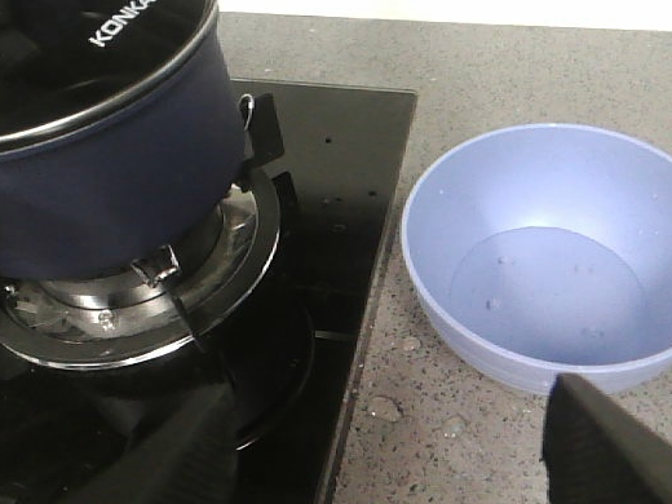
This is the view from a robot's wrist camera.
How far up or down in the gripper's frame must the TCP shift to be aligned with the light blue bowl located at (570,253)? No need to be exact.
down by 6 centimetres
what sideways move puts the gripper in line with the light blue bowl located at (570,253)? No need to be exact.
right by 10 centimetres
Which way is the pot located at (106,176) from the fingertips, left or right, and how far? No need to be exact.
left by 11 centimetres
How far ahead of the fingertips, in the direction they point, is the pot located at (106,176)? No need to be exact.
16 centimetres
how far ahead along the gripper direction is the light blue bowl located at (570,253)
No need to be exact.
24 centimetres
